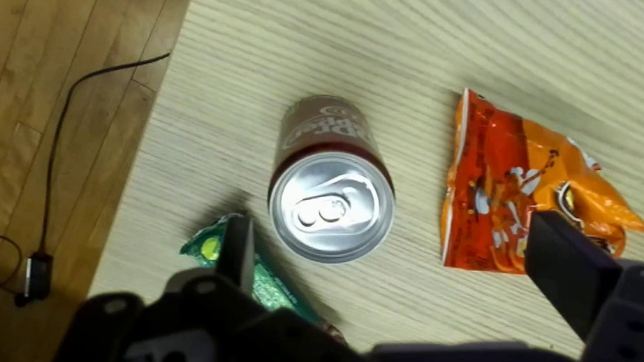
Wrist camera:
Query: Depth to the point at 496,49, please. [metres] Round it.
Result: about 0.30 metres
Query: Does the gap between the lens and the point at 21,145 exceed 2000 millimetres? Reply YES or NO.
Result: NO
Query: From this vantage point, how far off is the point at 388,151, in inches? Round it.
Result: about 13 inches
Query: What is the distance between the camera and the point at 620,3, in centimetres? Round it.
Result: about 29 centimetres
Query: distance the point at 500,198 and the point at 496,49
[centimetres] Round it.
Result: about 9 centimetres
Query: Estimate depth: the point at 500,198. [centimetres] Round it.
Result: about 30 centimetres
